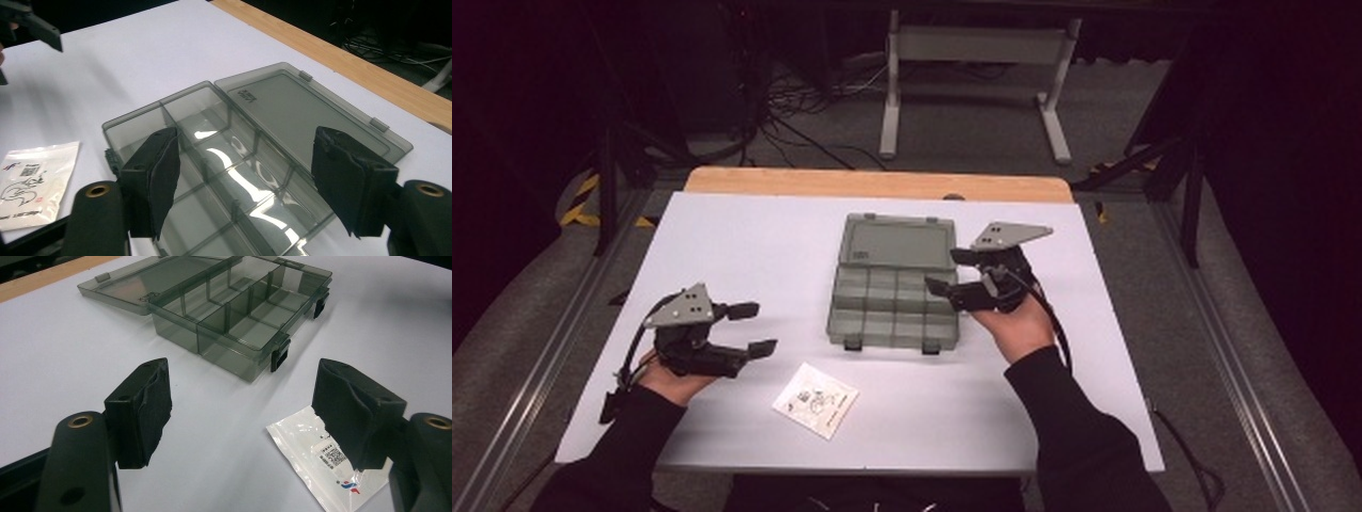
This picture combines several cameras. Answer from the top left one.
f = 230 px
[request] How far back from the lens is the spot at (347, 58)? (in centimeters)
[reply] Looks like 41.1 cm.
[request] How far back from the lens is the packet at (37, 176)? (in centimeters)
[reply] Looks like 24.2 cm.
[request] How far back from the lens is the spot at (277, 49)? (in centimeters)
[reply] Looks like 40.2 cm.
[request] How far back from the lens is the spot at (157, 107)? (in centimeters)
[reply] Looks like 26.1 cm.
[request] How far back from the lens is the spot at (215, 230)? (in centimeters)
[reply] Looks like 20.5 cm.
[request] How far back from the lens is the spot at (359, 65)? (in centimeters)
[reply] Looks like 39.7 cm.
